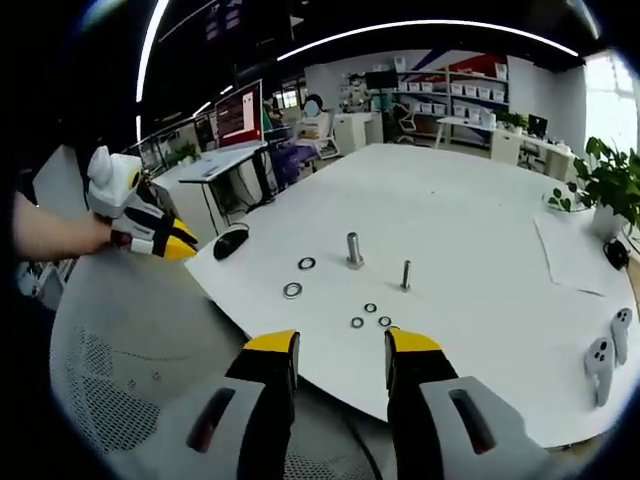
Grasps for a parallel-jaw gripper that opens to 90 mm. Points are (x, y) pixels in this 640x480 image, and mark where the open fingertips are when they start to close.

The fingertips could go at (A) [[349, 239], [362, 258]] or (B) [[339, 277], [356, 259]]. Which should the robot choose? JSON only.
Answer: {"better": "A", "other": "misses"}

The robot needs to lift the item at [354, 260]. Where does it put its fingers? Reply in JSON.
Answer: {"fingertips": [[343, 249], [363, 248]]}

